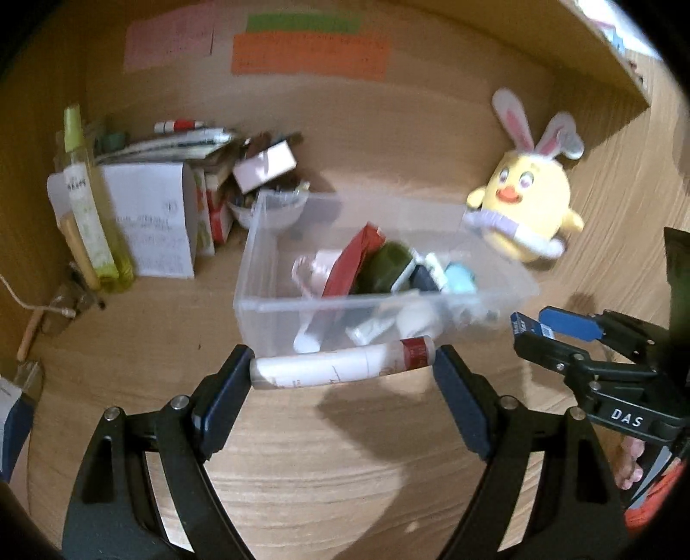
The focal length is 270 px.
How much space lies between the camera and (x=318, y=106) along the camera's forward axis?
12.02 inches

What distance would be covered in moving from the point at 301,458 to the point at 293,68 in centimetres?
41.7

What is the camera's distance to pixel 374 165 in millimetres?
378

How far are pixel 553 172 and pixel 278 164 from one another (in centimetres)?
38.5

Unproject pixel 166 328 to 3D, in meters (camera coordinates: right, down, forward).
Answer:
(-0.173, 0.048, 0.213)

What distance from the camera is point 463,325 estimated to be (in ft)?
0.71

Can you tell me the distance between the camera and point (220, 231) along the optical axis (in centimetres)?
29.1

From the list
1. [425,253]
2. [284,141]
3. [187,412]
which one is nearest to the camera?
[187,412]

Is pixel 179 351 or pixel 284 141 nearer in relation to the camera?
pixel 179 351

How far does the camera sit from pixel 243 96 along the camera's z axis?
276 mm

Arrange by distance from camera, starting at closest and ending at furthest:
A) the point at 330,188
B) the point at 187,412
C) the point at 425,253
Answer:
the point at 187,412 → the point at 425,253 → the point at 330,188

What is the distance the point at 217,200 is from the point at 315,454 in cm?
27.9

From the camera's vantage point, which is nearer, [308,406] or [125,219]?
[308,406]

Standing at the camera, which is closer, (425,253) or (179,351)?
(179,351)

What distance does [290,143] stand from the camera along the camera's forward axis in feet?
1.05

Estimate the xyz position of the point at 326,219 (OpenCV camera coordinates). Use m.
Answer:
(-0.021, -0.068, 0.298)

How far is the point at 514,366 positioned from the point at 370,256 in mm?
190

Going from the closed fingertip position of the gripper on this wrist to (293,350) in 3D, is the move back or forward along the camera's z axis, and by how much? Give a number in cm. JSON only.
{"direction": "forward", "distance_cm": 6.5}

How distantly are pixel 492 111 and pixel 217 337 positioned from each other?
1.634 ft

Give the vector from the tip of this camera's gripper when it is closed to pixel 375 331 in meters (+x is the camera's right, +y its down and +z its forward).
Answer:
(0.023, 0.005, 0.066)

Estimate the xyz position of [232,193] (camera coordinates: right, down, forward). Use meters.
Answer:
(-0.138, -0.106, 0.294)

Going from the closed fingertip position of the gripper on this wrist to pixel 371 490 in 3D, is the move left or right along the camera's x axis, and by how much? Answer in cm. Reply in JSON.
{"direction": "right", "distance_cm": 1.8}

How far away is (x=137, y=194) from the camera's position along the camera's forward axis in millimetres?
194

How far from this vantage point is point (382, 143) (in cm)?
35.6

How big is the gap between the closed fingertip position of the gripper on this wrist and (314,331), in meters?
0.05

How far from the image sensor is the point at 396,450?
16.2cm

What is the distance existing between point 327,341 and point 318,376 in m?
0.09
